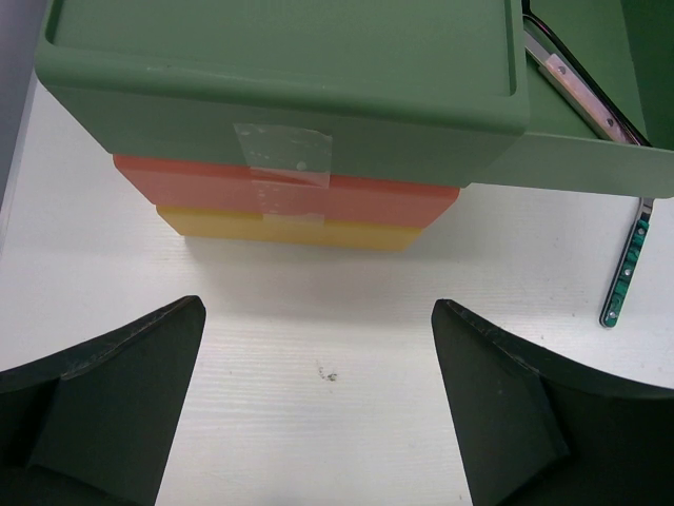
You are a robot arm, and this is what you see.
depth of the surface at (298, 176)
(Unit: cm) 22.4
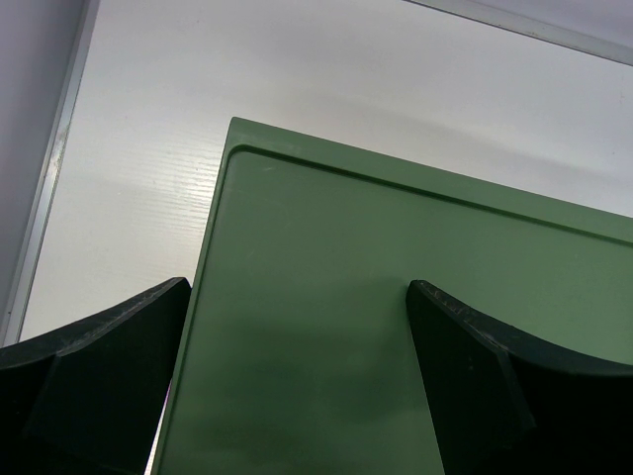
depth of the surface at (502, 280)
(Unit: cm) 15.8
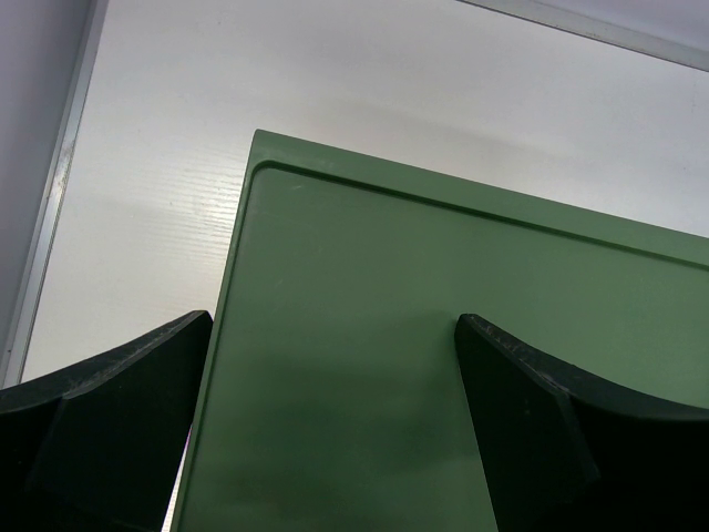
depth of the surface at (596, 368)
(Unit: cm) 16.0
